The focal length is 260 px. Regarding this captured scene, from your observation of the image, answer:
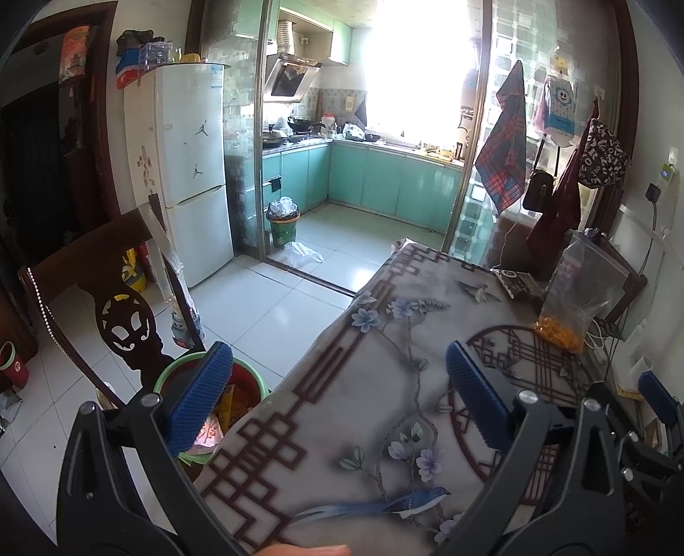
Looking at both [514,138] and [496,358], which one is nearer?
[496,358]

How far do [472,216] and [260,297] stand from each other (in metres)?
1.338

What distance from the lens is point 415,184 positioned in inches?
99.61

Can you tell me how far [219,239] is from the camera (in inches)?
69.14

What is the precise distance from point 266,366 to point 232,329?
33.1 centimetres

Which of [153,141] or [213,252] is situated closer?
[153,141]

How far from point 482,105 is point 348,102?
8.228 ft

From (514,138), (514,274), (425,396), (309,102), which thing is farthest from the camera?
(309,102)

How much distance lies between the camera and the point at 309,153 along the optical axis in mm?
2414

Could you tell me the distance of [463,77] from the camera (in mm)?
2072

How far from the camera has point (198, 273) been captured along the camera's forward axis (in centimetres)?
166.8

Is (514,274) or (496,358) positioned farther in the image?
(514,274)

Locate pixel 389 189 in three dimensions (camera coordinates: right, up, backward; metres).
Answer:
(0.525, 0.839, -2.692)

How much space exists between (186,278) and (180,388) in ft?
5.883

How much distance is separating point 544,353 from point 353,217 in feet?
8.071

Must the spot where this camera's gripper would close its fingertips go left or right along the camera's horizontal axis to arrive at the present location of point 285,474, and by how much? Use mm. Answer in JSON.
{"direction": "left", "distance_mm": 73}

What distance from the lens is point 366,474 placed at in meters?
0.275

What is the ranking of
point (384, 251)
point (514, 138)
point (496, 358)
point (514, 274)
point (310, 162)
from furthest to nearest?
1. point (310, 162)
2. point (384, 251)
3. point (514, 138)
4. point (514, 274)
5. point (496, 358)

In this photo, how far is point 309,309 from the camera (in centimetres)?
159.4

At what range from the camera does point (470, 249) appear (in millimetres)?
1242

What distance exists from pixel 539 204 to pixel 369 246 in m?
1.547

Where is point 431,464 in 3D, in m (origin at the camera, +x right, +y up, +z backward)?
(0.131, -0.281, -0.283)

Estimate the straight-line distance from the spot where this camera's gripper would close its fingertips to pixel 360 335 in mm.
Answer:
373

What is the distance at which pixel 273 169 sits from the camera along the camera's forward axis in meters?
2.052

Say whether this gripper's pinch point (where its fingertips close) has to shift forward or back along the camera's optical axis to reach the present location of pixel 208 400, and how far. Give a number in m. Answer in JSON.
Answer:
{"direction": "back", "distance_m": 0.045}

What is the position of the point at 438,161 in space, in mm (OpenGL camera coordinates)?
(959, 1046, -2292)

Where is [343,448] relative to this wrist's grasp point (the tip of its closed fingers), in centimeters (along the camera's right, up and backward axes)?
(0.5, -21.7, -17.7)
